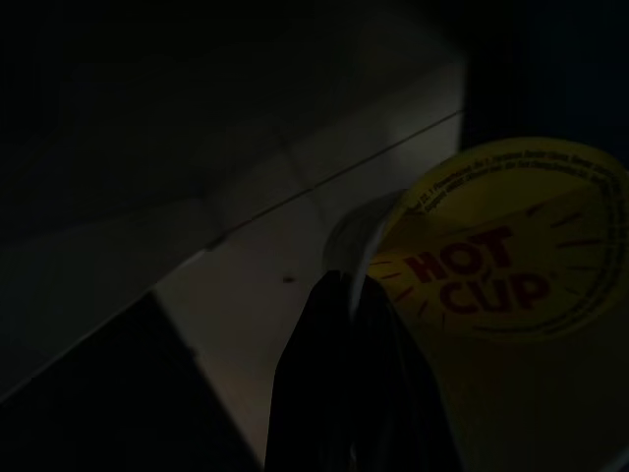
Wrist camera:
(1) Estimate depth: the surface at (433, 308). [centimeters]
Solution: 14.6 cm.
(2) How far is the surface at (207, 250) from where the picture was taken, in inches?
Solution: 29.6 in.
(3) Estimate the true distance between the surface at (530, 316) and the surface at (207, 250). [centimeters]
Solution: 67.6 cm.
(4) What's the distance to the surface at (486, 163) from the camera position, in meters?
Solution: 0.103 m.
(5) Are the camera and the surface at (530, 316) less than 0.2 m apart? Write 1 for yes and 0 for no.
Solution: 1
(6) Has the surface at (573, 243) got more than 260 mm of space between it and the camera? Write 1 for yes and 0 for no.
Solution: 0
